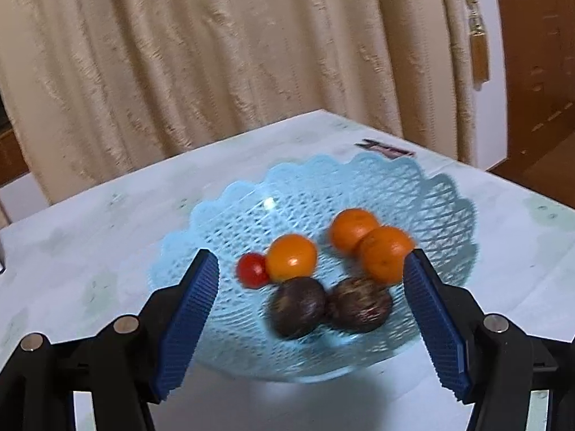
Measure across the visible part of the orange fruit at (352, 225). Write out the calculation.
Actual size: about 3.6 cm
Edges: (333, 246), (367, 210)
Size in pixels = sqrt((367 - 333)^2 + (246 - 210)^2) = 50 px
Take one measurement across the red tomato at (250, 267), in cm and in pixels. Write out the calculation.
Actual size: about 2.7 cm
Edges: (247, 253), (255, 288)
Size in pixels = sqrt((255 - 247)^2 + (288 - 253)^2) = 36 px
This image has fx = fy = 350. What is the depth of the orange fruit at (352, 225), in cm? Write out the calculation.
Depth = focal length * actual size / size in pixels = 350 * 3.6 / 50 = 25.2 cm
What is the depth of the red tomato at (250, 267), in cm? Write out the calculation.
Depth = focal length * actual size / size in pixels = 350 * 2.7 / 36 = 26.3 cm
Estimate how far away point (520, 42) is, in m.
1.27
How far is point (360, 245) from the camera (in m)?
0.23
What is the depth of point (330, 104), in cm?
85.3
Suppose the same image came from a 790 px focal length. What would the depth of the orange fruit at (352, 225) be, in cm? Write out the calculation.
Depth = focal length * actual size / size in pixels = 790 * 3.6 / 50 = 56.9 cm
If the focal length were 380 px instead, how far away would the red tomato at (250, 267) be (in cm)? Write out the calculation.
Depth = focal length * actual size / size in pixels = 380 * 2.7 / 36 = 28.5 cm
